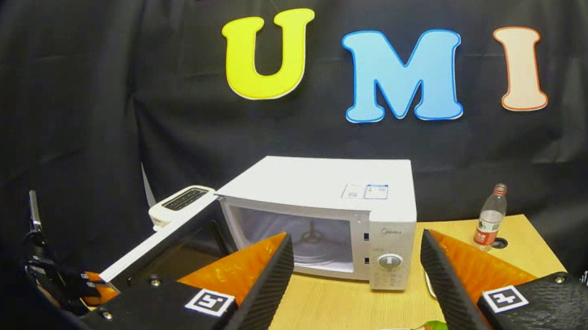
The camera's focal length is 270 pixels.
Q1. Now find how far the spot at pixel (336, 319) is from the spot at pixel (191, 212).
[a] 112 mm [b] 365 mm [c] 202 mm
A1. b

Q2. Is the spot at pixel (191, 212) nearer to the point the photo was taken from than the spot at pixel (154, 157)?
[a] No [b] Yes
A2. b

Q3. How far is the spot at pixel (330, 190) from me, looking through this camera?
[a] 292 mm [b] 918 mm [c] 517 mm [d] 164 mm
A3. c

